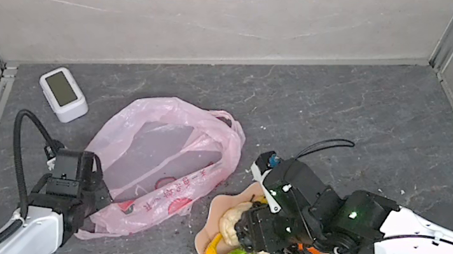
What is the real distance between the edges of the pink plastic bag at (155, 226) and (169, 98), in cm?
26.4
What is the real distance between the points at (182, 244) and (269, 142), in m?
0.318
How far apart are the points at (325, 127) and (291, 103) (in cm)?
10.3
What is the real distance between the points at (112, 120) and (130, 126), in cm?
3.9
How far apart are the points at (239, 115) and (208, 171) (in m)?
0.252
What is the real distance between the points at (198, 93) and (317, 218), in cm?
61.6
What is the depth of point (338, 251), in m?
0.564
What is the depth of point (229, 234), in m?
0.854
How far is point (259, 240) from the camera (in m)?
0.710
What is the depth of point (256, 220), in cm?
71.3
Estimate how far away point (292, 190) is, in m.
0.607
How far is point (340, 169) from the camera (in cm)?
102.5
